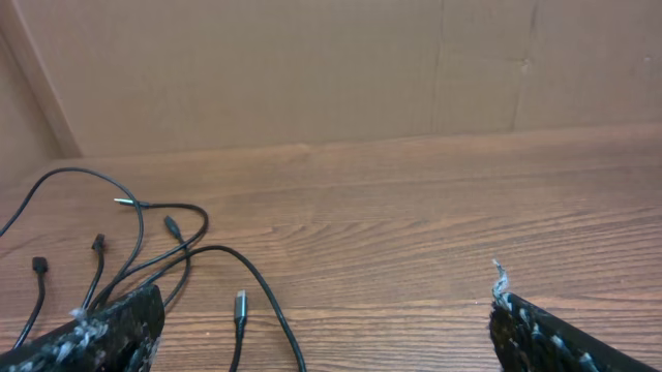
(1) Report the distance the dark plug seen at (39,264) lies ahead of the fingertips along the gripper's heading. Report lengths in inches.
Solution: 8.7
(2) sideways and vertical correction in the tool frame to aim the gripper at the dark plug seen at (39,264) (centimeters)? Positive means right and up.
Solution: [-32.4, -16.7]
